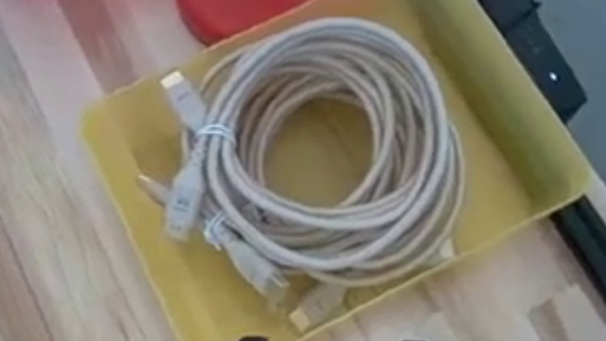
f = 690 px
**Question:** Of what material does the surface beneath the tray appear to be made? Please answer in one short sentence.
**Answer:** The surface appears to be made of wood or a wood-look laminate.

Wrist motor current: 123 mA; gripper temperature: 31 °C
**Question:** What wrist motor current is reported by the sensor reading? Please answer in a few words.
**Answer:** 123 mA

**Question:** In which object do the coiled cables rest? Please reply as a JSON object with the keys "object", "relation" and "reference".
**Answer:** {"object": "coiled cables", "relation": "in", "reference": "yellow tray"}

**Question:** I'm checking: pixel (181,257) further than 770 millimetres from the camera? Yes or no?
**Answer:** No.

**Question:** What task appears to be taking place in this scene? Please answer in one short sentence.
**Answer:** Coiled cables appear to be being stored in, or picked from, a shallow tray.

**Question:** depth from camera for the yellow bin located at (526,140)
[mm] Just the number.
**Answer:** 443

